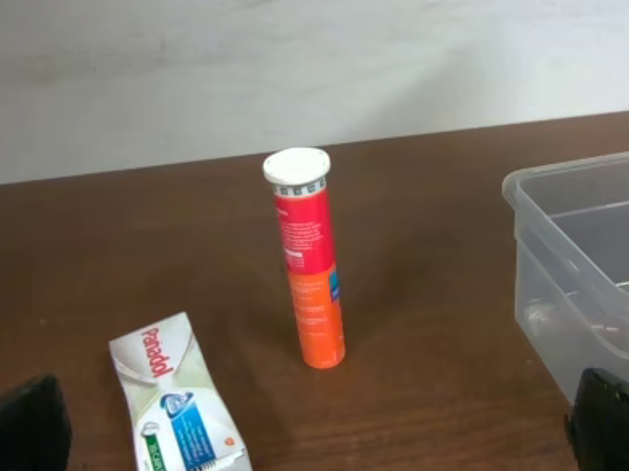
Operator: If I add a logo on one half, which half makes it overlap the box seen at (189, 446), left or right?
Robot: left
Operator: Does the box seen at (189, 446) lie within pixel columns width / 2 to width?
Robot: no
